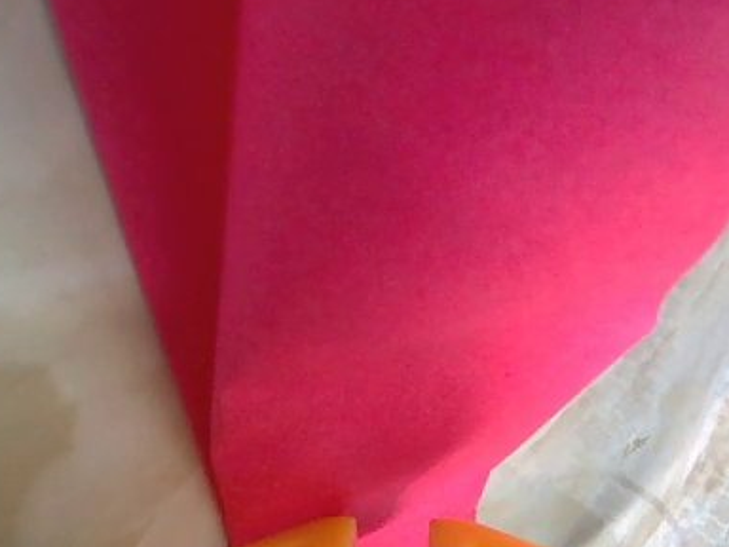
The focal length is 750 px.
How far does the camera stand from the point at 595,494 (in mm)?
168

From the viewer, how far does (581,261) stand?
0.370 feet

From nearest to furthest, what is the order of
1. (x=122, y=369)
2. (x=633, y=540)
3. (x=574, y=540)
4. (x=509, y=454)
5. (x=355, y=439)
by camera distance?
(x=122, y=369), (x=355, y=439), (x=509, y=454), (x=574, y=540), (x=633, y=540)

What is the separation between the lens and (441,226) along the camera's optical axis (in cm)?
8.5

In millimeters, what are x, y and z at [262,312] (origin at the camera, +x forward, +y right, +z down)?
(71, -10, 4)

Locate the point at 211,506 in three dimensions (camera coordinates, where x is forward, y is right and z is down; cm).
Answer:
(7.7, -1.6, 2.4)

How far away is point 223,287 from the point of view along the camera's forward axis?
6.7 centimetres

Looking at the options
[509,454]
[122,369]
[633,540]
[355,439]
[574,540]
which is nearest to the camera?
[122,369]

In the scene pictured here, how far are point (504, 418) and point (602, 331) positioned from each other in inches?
1.17

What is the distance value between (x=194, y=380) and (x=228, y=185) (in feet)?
0.061

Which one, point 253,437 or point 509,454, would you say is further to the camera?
point 509,454

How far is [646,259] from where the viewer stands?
0.133 m

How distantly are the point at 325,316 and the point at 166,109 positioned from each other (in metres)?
0.028

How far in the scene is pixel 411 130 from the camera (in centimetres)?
7.6

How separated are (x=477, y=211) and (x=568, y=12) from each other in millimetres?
26

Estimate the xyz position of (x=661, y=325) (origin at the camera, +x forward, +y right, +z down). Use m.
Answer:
(0.158, 0.064, 0.011)

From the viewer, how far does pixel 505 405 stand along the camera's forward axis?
4.38 inches

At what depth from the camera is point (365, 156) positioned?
7.3 centimetres

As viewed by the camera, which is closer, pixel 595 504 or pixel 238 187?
pixel 238 187

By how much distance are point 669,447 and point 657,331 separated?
58 millimetres

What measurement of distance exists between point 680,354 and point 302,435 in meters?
0.125

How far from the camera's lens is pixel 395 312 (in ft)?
0.277
